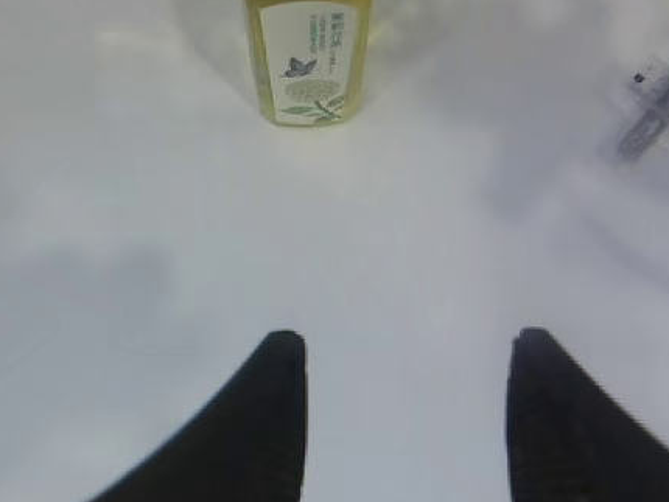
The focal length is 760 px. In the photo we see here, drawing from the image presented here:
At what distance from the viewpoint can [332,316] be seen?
0.41 metres

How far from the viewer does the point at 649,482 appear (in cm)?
7.7

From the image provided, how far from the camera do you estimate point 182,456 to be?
0.09 metres

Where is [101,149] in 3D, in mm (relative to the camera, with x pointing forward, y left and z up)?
(437, 129, 57)

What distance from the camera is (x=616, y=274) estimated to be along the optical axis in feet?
1.39

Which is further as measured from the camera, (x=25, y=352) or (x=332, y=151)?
(x=332, y=151)

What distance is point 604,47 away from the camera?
466 millimetres

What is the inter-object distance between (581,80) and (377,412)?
0.24 metres

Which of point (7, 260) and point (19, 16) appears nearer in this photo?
point (7, 260)

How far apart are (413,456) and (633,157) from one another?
0.708 feet

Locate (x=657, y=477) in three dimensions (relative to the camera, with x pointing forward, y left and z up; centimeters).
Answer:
(7.8, -3.3, -2.3)

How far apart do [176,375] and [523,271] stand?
0.19 meters

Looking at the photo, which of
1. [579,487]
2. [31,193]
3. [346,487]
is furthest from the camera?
[31,193]

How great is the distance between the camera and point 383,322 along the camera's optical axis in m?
0.41

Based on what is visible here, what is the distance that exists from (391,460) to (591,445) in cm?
32.1

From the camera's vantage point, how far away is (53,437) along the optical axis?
39.5 centimetres

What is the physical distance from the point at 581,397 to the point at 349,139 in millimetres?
359

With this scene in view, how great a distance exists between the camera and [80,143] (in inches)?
17.25

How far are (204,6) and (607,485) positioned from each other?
43.8 centimetres

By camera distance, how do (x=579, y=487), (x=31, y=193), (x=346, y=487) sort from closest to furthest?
(x=579, y=487) → (x=346, y=487) → (x=31, y=193)

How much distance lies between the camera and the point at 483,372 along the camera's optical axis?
40.7 centimetres

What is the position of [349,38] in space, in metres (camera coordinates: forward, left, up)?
(0.355, -0.007, 0.101)

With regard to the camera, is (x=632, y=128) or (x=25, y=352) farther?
(x=632, y=128)
